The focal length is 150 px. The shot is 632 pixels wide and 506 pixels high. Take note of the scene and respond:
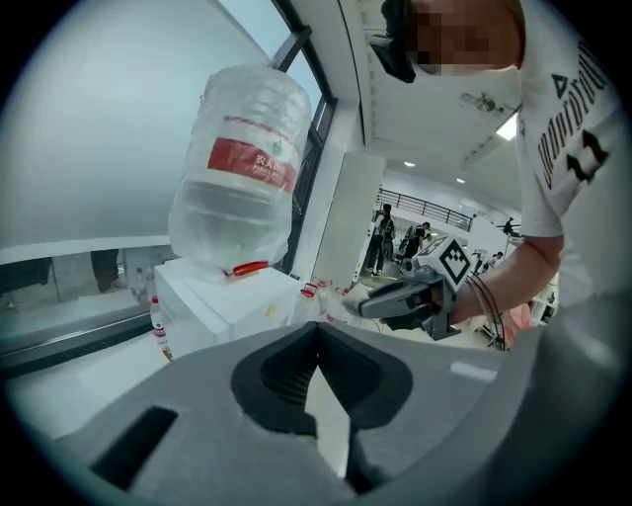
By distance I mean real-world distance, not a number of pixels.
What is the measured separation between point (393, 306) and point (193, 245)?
1.166 ft

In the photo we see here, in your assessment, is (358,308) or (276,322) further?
(276,322)

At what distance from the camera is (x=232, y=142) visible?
0.654 feet

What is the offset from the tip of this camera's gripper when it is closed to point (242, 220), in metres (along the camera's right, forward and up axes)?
(-0.141, 0.143, 0.107)

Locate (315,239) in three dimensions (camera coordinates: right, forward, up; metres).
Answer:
(-0.001, 1.582, 0.114)

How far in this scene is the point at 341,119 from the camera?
1.401m

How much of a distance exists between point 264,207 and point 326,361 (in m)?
0.265

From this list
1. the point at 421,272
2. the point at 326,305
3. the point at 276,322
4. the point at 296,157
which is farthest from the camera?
the point at 326,305

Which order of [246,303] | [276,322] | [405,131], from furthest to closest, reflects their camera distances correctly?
[405,131] > [276,322] > [246,303]

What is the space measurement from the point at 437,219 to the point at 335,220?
23.995 ft

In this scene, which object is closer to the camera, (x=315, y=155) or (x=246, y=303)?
(x=246, y=303)

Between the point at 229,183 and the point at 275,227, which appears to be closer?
the point at 229,183

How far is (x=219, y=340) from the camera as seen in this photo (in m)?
0.192

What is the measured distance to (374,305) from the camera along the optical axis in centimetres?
20.2

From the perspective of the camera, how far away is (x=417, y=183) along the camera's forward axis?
19.018 ft

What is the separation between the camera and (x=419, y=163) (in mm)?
2297

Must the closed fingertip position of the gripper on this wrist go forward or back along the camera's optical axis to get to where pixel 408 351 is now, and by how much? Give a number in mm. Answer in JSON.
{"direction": "back", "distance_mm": 56}

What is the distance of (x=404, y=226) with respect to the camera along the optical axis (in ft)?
21.146

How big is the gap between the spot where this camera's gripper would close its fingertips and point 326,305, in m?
1.341

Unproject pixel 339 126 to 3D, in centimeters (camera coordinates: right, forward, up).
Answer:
(27.1, 141.3, 143.1)

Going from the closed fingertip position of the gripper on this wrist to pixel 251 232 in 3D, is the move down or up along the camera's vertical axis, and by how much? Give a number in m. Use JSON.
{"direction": "up", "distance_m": 0.087}

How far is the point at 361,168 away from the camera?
1.382 m

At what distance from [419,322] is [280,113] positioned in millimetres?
455

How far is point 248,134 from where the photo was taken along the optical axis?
0.671ft

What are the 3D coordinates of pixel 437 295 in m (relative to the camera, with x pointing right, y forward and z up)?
(0.184, 0.183, -0.069)

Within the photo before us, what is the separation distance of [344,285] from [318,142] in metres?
1.532

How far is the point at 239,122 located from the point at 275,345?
31.5 cm
